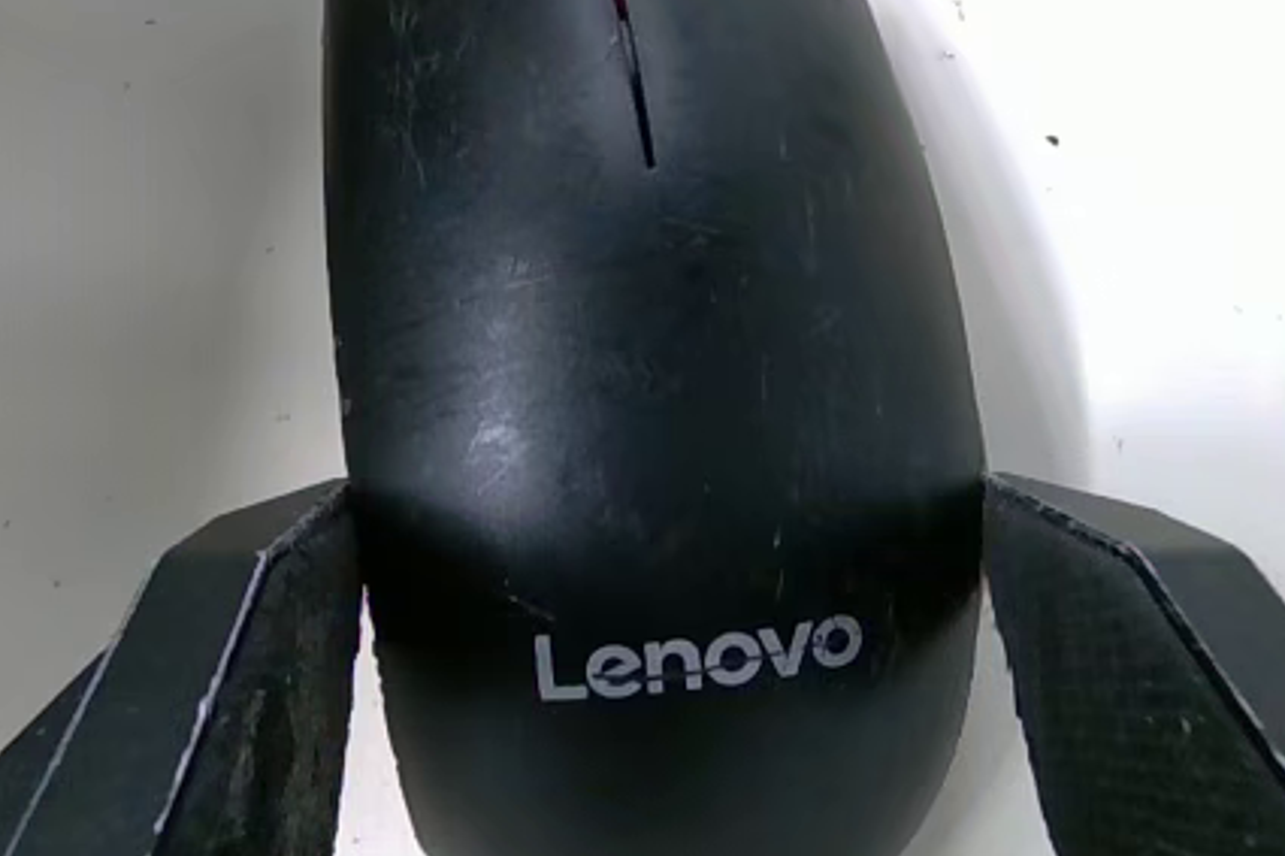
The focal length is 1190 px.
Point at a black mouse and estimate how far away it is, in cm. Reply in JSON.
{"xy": [660, 418], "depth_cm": 8.9}
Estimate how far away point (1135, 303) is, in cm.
13.1
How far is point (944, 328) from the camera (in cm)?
10.3
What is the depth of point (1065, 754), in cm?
8.2
